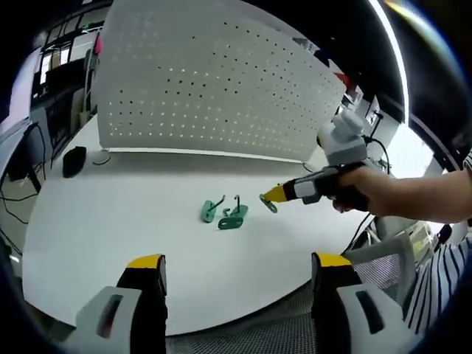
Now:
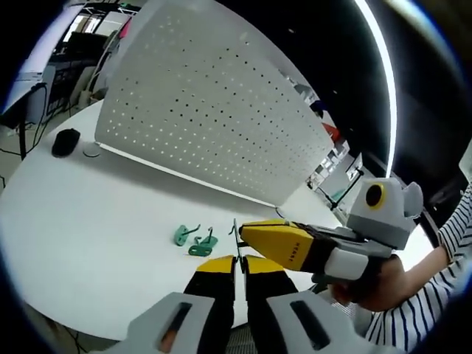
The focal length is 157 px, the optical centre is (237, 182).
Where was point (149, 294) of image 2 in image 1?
[184, 281]
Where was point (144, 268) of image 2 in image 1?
[175, 255]
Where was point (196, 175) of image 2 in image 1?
[212, 147]
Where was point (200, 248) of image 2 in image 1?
[231, 220]
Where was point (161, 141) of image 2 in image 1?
[166, 125]
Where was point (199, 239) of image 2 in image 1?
[228, 211]
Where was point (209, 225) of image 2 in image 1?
[235, 193]
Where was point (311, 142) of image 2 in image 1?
[323, 89]
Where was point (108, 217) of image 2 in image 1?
[130, 214]
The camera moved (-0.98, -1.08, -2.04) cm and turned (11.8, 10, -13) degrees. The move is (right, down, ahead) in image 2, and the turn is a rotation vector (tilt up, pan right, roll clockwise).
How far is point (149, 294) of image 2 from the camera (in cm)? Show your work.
In image 1: (184, 281)
Lens distortion: too large to triangulate
Estimated depth ≈ 14.5 cm
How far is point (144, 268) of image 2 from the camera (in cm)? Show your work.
In image 1: (175, 255)
Lens distortion: too large to triangulate
Estimated depth ≈ 17.2 cm
